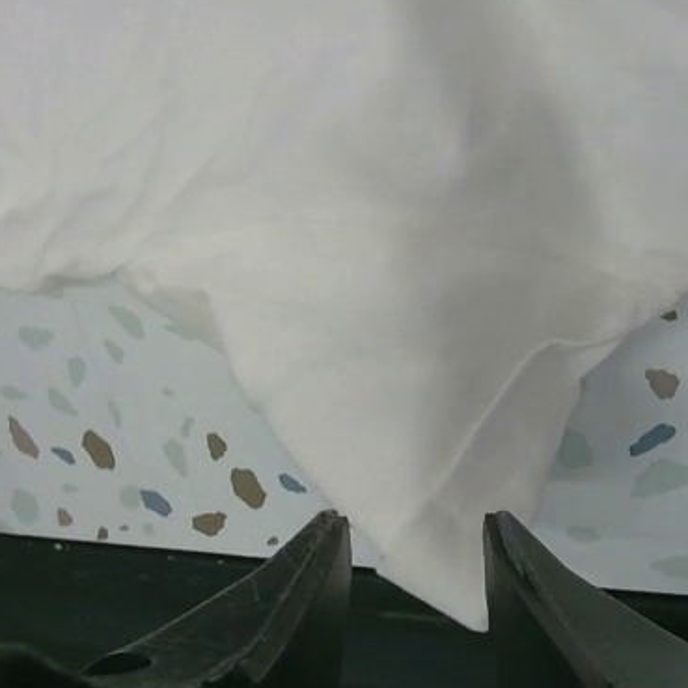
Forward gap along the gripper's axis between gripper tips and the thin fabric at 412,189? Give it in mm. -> Looks like 99 mm.
